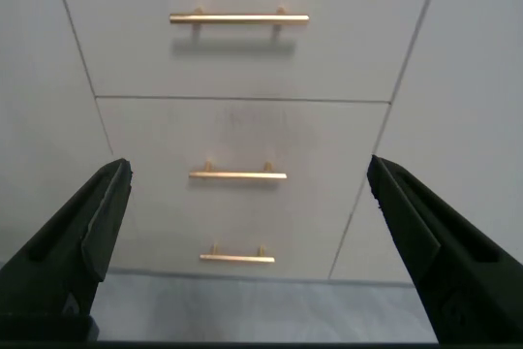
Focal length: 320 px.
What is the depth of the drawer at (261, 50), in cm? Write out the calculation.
True size ≈ 42.5 cm
Endpoints: (82, 50), (406, 50)
Size in the image = 406 − 82 = 324 px
Distance from the camera = focal length × true size ÷ size in the image = 320 × 42.5 ÷ 324 = 42.0 cm
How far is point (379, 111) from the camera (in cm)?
47.1
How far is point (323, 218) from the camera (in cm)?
64.1
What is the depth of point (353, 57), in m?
0.42
